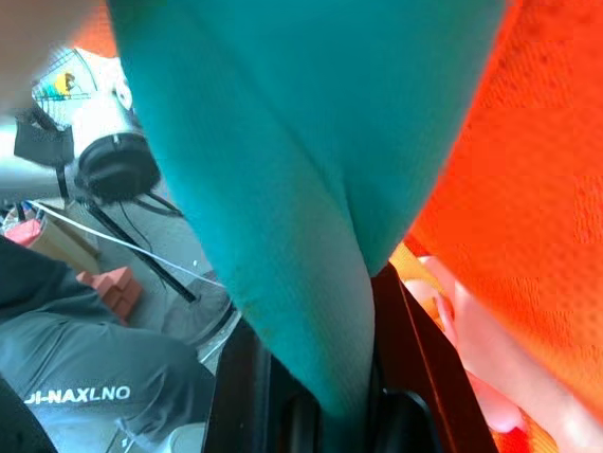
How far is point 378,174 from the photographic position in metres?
0.065

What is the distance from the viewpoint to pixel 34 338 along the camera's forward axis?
60.8 cm

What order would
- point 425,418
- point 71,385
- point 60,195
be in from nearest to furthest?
point 425,418, point 60,195, point 71,385

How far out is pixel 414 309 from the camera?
0.228 ft

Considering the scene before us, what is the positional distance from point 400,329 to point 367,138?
0.099 ft

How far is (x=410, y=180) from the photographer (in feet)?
0.217

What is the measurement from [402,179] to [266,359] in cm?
3.4

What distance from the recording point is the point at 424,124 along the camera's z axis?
2.55 inches

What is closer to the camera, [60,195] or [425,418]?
[425,418]

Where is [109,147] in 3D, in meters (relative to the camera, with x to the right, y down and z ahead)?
(-0.129, -0.053, 0.278)

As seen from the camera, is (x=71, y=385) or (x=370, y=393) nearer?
(x=370, y=393)

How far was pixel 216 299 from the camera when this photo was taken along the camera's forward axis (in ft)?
4.470

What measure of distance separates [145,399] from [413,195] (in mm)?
650

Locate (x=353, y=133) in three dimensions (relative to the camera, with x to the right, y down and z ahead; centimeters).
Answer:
(0.8, -1.4, 6.3)

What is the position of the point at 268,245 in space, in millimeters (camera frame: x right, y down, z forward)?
(-4, 2, 56)

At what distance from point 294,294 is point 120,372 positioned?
650 millimetres

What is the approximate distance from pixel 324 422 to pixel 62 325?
70.3 cm

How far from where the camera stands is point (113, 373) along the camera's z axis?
61.0cm

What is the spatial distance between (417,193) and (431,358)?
2.6cm

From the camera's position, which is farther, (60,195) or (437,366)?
(60,195)

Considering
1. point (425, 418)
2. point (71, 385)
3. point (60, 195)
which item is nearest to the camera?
point (425, 418)

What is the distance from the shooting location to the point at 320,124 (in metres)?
0.061

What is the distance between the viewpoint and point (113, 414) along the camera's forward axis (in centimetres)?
60.1
